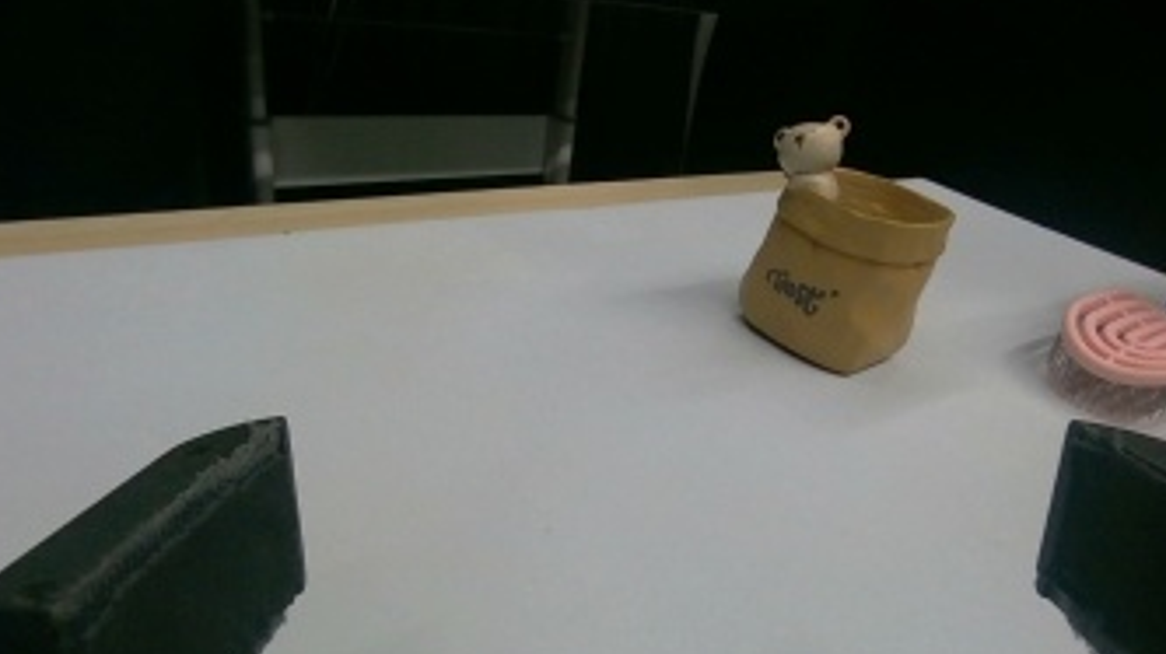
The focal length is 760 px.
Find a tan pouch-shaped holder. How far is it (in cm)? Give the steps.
Location: (835, 278)
Edges: (768, 236), (916, 300)
Span in the image = √((916 − 768)² + (300 − 236)²) = 161 px
Physical span ≈ 7.3 cm
Depth = focal length × physical span / span in the image = 760 × 7.3 / 161 = 34.5 cm
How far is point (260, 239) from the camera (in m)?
0.382
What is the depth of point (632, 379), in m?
0.326
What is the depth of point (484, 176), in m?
1.913
